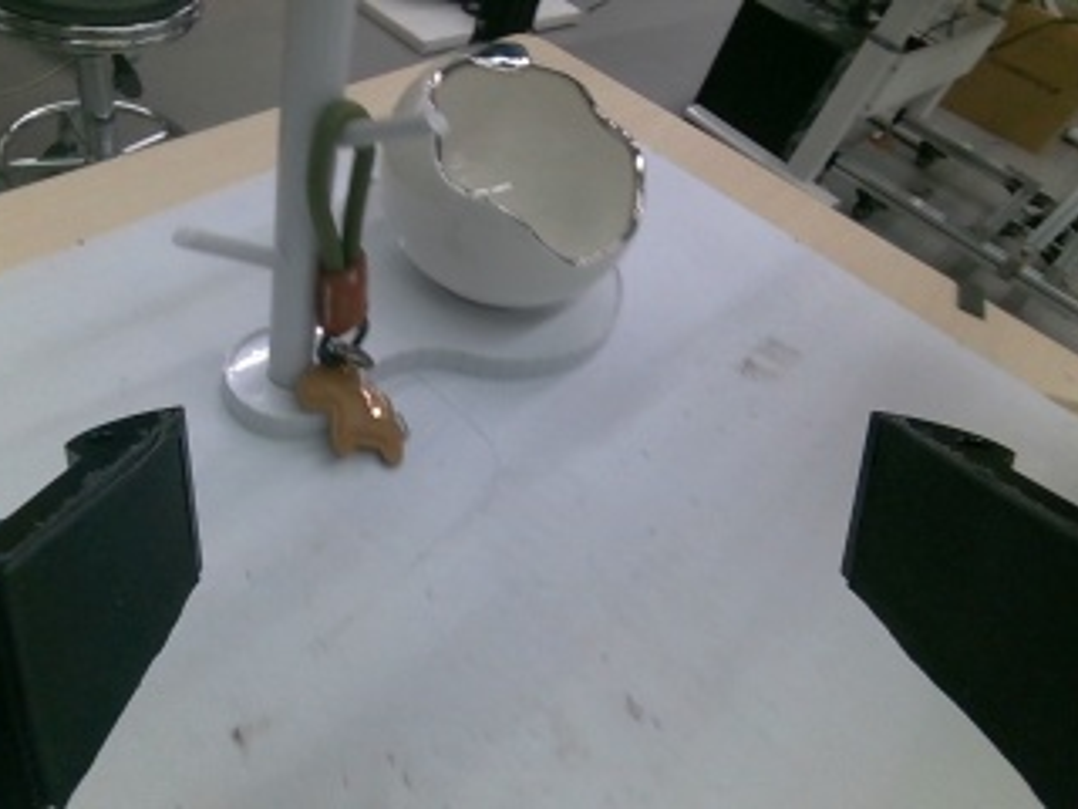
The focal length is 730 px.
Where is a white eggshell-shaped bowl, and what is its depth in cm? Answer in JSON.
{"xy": [520, 143], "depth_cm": 40.0}
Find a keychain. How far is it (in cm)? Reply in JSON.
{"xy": [335, 392], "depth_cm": 31.9}
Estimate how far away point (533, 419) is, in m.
0.365
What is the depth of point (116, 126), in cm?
127.7
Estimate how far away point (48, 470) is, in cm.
29.3
